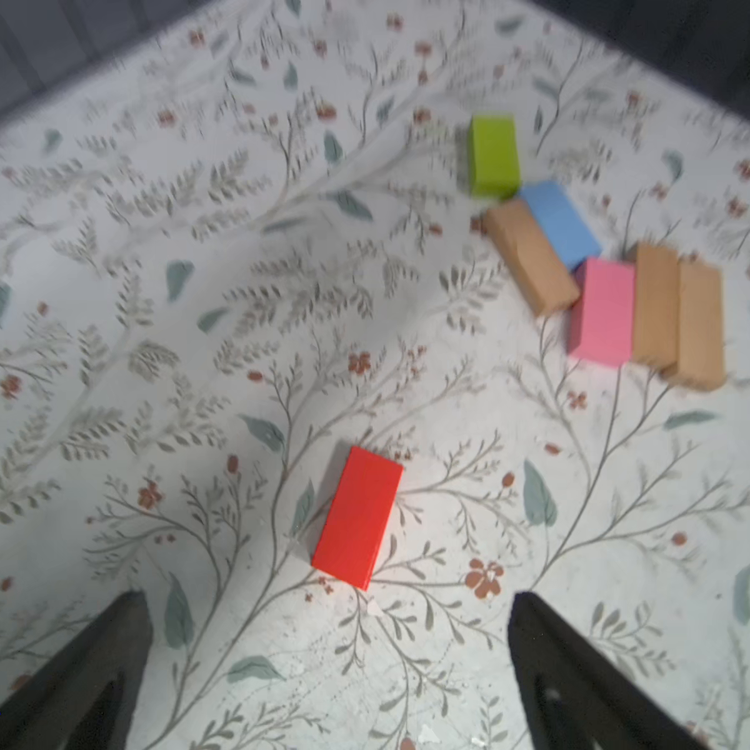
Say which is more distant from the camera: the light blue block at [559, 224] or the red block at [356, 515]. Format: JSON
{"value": "light blue block"}
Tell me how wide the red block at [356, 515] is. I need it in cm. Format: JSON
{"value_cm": 2.8}
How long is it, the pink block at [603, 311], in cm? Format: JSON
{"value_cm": 6.4}
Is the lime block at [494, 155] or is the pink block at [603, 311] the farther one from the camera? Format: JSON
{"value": "lime block"}
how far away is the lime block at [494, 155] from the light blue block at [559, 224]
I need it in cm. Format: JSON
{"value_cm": 6.5}
